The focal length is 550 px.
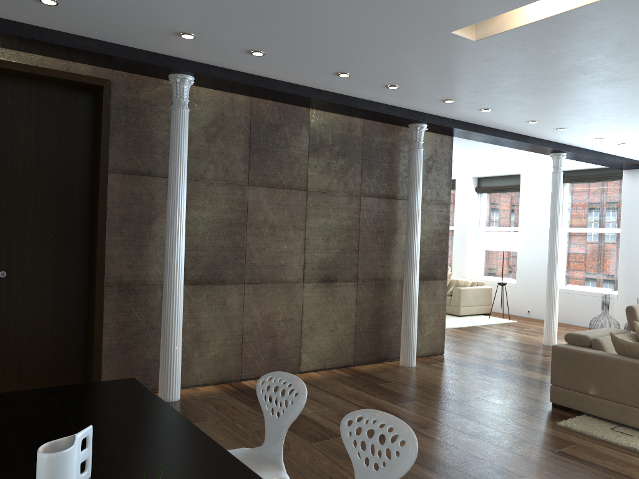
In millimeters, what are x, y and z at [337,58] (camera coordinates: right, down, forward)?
(152, -1500, 4578)

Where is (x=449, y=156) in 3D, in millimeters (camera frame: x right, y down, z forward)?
(1719, -1092, 7312)

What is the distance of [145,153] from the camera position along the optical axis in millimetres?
5019

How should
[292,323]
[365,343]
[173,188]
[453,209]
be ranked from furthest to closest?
[453,209] > [365,343] > [292,323] > [173,188]

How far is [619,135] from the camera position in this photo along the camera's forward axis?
7.26 meters

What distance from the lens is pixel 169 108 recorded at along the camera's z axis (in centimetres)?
514

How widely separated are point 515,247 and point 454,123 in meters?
4.53

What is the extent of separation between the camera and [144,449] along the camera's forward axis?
6.54 ft

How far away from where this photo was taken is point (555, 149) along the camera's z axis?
8.01 metres

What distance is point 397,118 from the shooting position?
6.33m

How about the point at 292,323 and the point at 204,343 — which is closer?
the point at 204,343

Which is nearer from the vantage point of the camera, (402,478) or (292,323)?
(402,478)

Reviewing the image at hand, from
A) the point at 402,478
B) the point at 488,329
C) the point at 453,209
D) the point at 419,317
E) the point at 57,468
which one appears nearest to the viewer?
the point at 57,468

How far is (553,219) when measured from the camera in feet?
27.2

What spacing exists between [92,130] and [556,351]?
15.5 feet

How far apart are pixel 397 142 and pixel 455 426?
3522 millimetres

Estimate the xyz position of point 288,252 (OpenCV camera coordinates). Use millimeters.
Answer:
(-331, 137, 5927)

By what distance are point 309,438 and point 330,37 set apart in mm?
2997

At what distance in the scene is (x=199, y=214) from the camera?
5336 millimetres

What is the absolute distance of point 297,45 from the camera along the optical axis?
4310 mm

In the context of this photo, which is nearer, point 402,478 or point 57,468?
point 57,468

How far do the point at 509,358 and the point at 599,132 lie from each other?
125 inches

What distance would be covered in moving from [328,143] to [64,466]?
16.4ft
